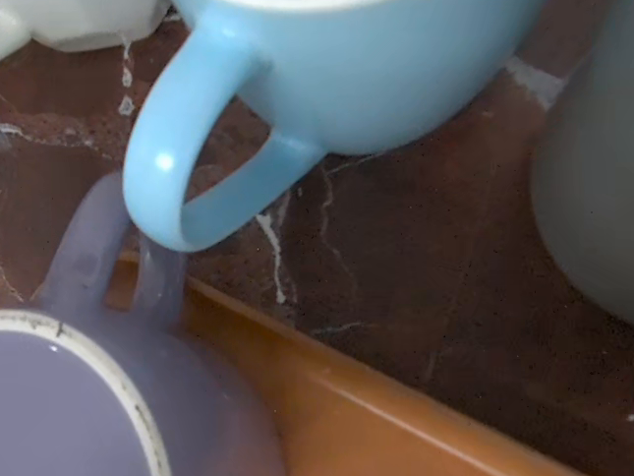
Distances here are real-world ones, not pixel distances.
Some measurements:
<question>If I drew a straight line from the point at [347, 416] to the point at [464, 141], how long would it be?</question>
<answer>7.8 cm</answer>
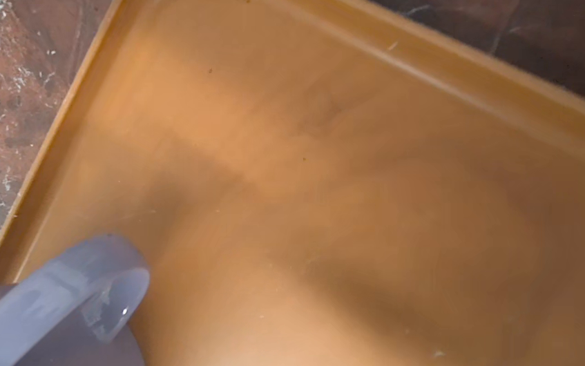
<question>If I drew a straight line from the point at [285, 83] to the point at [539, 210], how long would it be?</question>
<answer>7.7 cm</answer>
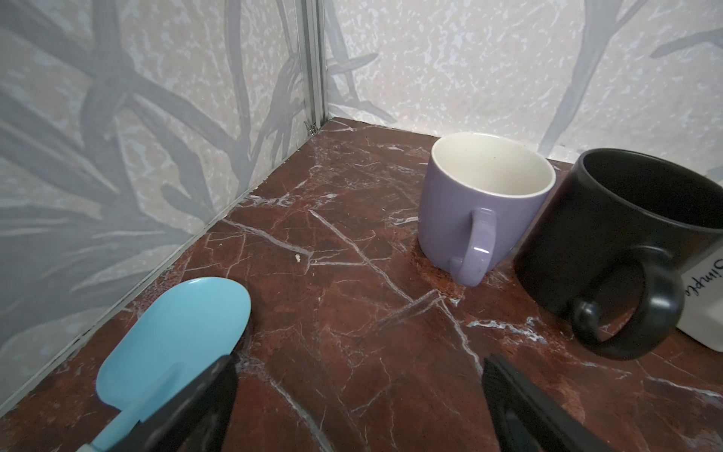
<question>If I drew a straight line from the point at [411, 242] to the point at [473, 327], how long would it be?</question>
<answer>8.8 cm</answer>
